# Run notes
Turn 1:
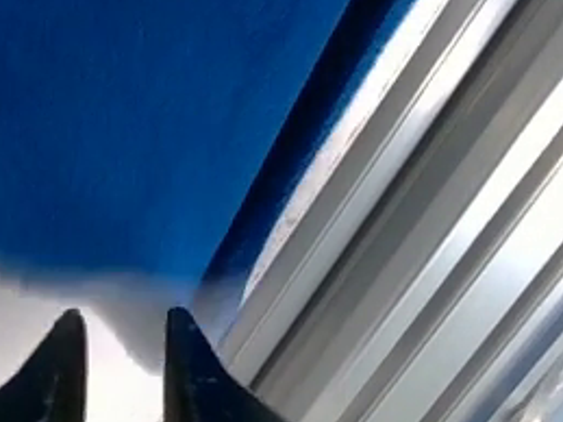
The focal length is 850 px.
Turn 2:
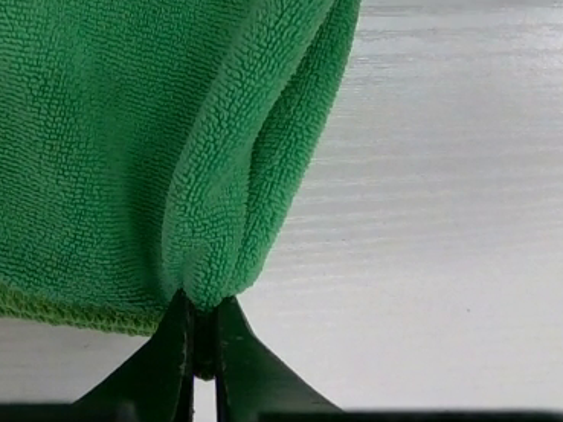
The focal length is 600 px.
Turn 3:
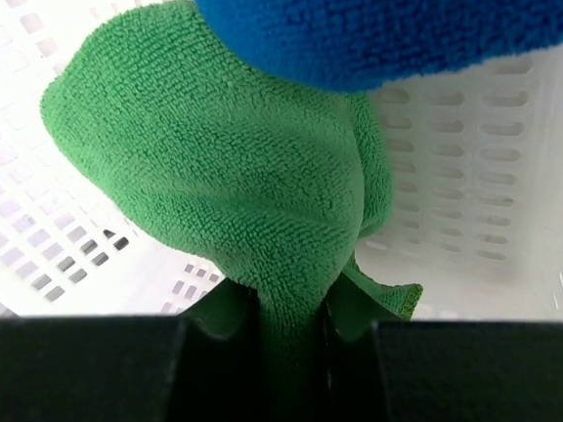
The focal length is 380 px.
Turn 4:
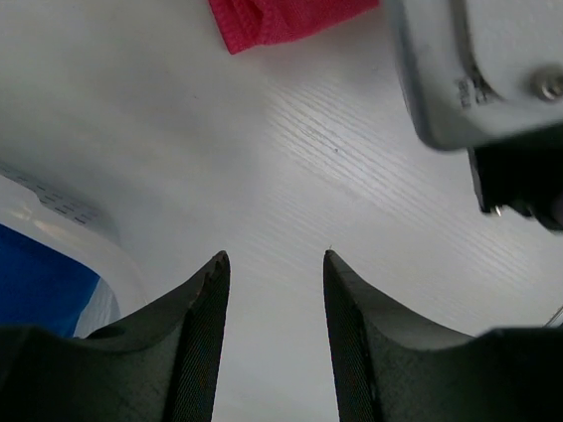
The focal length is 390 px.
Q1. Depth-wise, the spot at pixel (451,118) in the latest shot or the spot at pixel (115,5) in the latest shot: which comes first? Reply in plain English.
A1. Of the two, the spot at pixel (451,118) in the latest shot and the spot at pixel (115,5) in the latest shot, the one nearest the camera is the spot at pixel (451,118) in the latest shot.

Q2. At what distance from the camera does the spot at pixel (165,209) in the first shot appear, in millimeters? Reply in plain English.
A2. The spot at pixel (165,209) in the first shot has a depth from the camera of 174 mm.

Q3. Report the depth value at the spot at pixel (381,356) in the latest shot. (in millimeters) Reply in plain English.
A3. Looking through the camera, the spot at pixel (381,356) in the latest shot is about 66 mm away.

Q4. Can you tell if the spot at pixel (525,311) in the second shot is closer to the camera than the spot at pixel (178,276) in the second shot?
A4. Nope.

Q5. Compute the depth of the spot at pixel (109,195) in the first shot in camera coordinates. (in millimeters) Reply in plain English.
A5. Looking through the camera, the spot at pixel (109,195) in the first shot is about 166 mm away.

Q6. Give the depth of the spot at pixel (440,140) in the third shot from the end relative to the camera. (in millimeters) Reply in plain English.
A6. The photo places the spot at pixel (440,140) in the third shot from the end at a depth of 171 mm.

